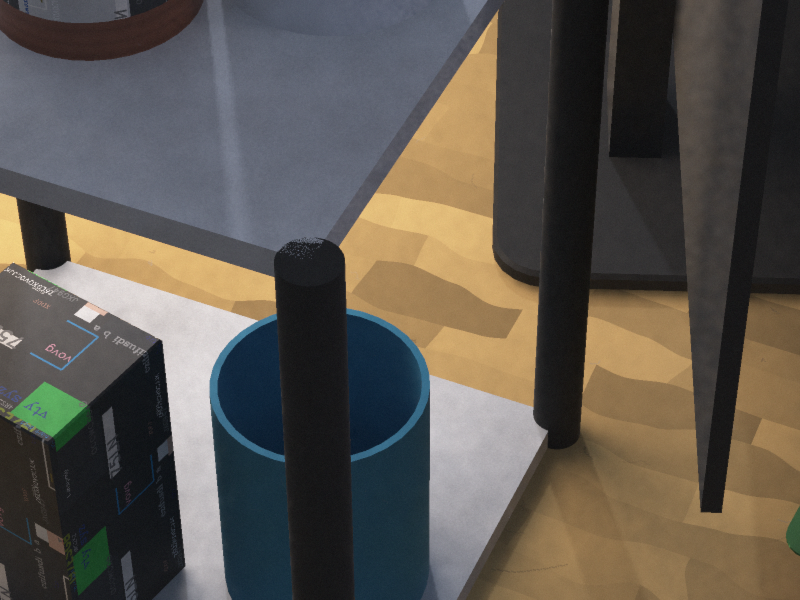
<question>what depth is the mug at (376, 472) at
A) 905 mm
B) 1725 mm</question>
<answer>A</answer>
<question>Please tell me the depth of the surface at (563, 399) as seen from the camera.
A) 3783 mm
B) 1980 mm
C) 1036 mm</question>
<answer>C</answer>
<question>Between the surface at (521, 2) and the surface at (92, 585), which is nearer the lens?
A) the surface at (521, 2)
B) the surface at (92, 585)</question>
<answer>B</answer>
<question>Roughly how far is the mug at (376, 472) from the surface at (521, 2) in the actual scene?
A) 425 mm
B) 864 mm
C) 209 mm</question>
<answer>A</answer>
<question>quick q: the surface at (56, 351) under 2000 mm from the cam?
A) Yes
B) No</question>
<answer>A</answer>
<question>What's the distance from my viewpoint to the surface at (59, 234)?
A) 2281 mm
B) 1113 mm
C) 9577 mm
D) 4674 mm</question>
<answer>B</answer>
